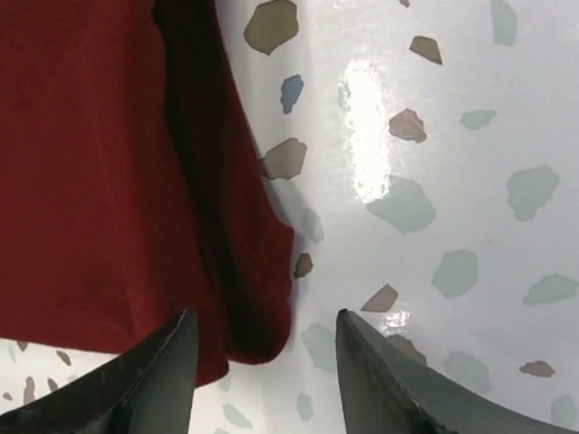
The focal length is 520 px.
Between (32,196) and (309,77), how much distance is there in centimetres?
11.2

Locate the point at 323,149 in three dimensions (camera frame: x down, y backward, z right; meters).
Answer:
(-0.021, -0.162, 0.010)

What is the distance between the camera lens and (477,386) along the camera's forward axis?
0.155m

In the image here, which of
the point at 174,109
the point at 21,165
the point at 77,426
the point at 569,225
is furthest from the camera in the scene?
the point at 21,165

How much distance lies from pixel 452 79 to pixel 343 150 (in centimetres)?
3.6

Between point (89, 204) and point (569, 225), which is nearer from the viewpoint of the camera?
point (569, 225)

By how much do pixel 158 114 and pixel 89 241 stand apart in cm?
6.0

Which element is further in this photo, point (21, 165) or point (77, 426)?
point (21, 165)

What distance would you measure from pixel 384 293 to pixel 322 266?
22 millimetres

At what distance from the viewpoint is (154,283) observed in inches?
5.77

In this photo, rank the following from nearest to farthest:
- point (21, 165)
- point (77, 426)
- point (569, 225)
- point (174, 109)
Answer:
point (77, 426), point (569, 225), point (174, 109), point (21, 165)

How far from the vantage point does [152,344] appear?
0.112m

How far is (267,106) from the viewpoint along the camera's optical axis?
16.7 cm

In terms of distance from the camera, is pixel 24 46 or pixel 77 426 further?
pixel 24 46

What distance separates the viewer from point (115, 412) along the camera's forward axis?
0.074 meters

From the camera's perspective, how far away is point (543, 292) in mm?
141

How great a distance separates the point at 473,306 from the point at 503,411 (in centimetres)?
7.7

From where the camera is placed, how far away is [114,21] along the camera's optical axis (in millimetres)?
141

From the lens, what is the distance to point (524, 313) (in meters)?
0.145

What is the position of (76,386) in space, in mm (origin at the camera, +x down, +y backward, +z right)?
(30, -88, -38)

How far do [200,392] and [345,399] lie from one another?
99 mm

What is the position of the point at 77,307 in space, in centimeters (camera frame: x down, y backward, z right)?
(3.5, -19.3, -8.2)

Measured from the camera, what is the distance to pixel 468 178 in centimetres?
14.4
